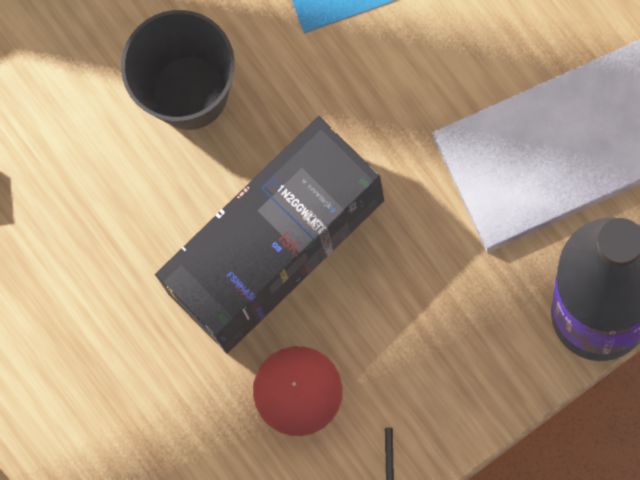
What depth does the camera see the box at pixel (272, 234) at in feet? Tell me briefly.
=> Roughly 6.5 ft from the viewpoint.
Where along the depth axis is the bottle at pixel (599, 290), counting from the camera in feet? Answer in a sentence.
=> Its depth is about 6.0 ft.
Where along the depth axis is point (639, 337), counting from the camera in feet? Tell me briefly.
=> Maybe 6.6 ft.
